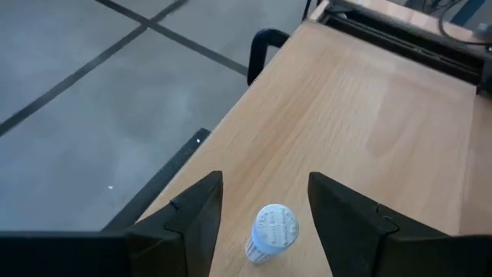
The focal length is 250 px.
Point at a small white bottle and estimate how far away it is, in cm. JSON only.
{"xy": [270, 230], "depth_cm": 10.2}
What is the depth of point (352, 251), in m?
0.073
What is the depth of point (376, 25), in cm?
52.8
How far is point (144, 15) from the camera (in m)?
1.827
